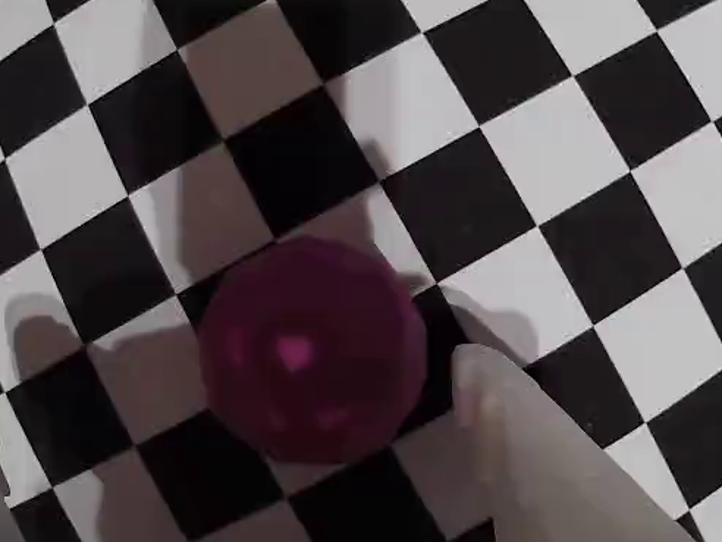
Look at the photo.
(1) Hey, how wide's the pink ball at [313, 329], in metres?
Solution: 0.032
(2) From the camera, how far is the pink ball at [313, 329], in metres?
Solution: 0.110
